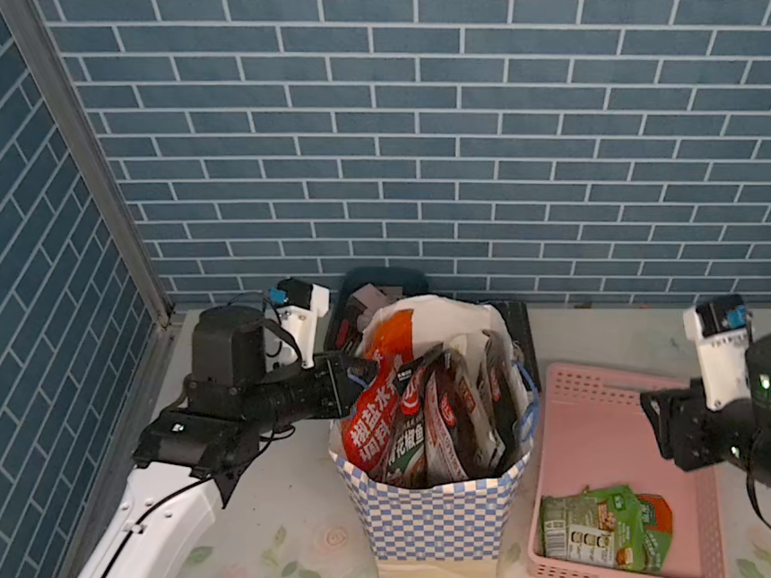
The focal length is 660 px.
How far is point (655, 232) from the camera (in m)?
1.153
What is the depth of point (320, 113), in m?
0.984
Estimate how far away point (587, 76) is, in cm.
94.0
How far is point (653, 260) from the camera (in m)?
1.194
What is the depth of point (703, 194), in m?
1.093
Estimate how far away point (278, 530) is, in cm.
94.9
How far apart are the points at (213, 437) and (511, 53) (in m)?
0.681
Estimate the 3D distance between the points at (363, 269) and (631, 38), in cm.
58.2
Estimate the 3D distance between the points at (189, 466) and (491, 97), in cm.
69.7
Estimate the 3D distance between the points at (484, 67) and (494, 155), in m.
0.142
